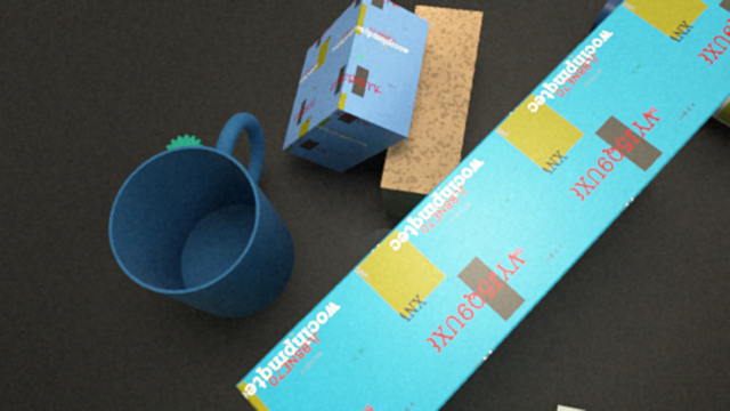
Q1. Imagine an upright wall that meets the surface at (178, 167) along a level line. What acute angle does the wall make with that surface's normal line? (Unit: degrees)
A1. 89°.

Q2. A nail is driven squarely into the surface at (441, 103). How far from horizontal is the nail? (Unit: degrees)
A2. 90°.

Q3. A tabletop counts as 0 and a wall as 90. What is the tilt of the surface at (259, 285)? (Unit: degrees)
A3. 89°.

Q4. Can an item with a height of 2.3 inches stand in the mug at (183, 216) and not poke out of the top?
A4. Yes.

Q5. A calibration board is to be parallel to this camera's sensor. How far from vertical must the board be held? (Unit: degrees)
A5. 71°.

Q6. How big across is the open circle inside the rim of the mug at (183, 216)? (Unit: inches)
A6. 3.1 inches.

